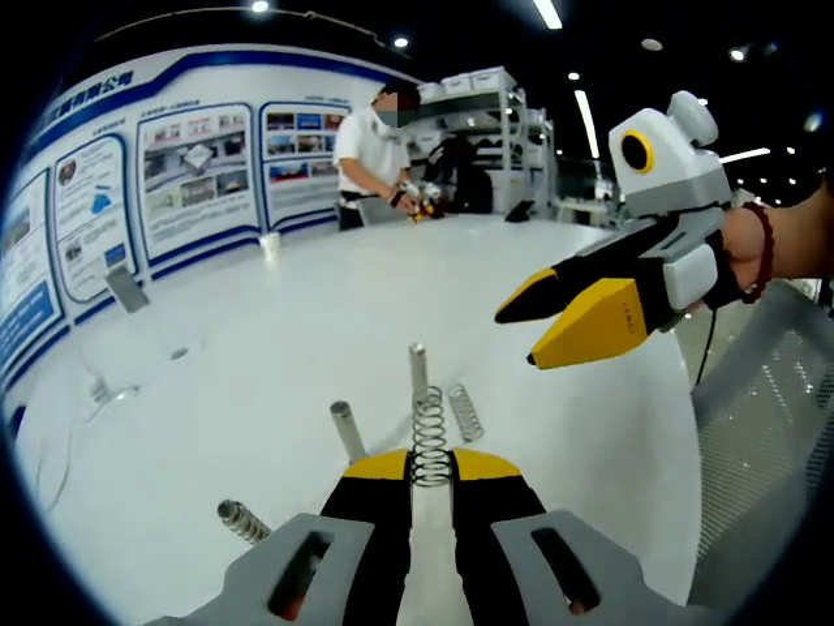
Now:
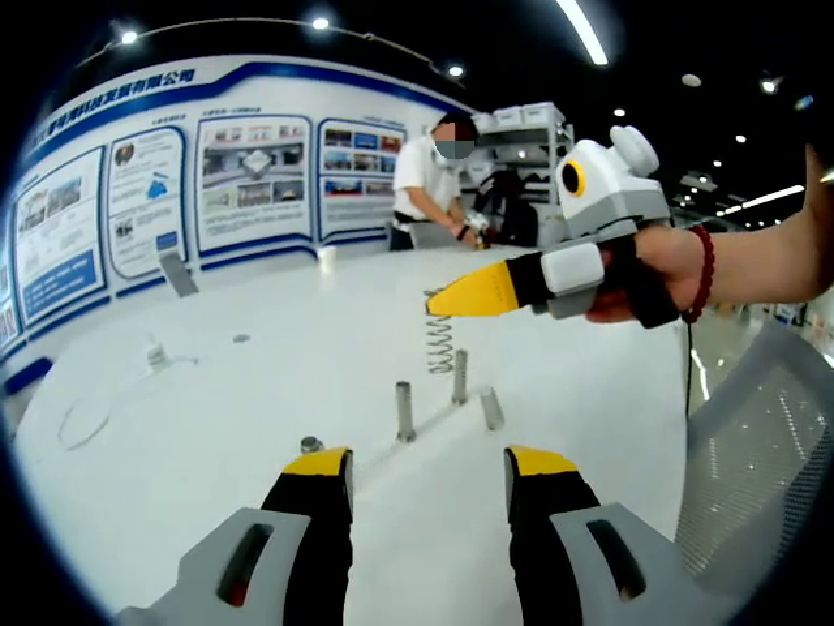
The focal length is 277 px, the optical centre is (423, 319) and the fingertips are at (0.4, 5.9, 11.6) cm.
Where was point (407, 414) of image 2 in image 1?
[354, 439]
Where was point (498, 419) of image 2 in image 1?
[474, 427]
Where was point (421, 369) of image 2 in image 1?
[376, 372]
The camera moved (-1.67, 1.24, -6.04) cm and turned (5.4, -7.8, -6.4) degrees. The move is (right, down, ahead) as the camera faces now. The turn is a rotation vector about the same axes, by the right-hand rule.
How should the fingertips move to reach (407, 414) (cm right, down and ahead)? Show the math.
Match in image 1: (354, 439)
Lens distortion: too large to triangulate
Depth by eye ≈ 21.3 cm
Right of the camera ≈ -1.3 cm
Down from the camera ≈ 7.6 cm
Offset = (right, down, depth) − fingertips = (-1.3, 7.6, 21.3) − (0.4, 5.9, 11.6) = (-1.7, 1.7, 9.7) cm
Would the fingertips close on that exact spot? no
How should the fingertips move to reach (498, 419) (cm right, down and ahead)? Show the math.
Match in image 1: (474, 427)
Lens distortion: small
With the camera's turn undone = (474, 427) rotated by (-5.4, 7.8, 6.4) degrees = (502, 470)
Shift in y = 470 − 419 = 51 px
Pixels from centre = 470 − 319 = 151 px
Depth = (focal length × move down − pixels from centre × move ahead) / shift = (277 × 1.24 − 151 × (-6.04)) / 51 = (343.48 − (-912.04)) / 51 = 1255.52 / 51 = 24.6 cm
Right of the camera ≈ 7.2 cm
Down from the camera ≈ 9.5 cm
Offset = (right, down, depth) − fingertips = (7.2, 9.5, 24.6) − (0.4, 5.9, 11.6) = (6.8, 3.6, 13.0) cm
Would the fingertips close on that exact spot? no
